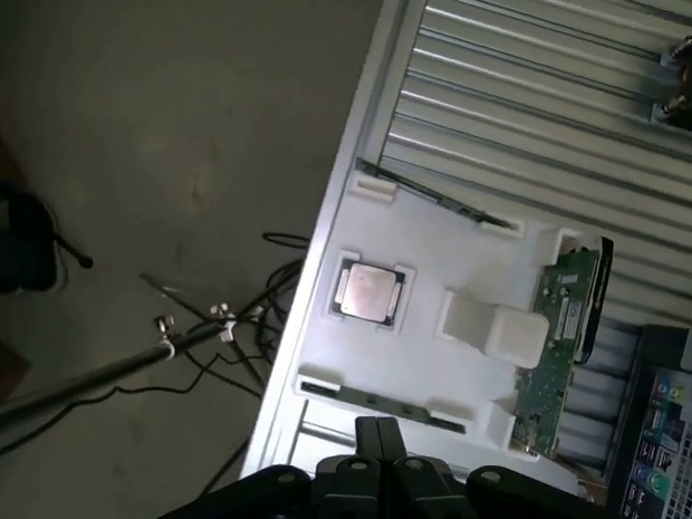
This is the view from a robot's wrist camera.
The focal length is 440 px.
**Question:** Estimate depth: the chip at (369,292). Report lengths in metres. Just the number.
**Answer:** 0.357

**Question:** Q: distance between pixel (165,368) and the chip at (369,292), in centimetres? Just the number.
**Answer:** 106.0

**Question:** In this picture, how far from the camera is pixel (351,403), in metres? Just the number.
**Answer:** 0.340

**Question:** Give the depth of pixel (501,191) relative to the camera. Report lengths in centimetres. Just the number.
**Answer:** 38.4

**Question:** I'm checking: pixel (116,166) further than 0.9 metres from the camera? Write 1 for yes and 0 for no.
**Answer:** 1

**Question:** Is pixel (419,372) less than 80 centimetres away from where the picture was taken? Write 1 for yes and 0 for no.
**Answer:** 1

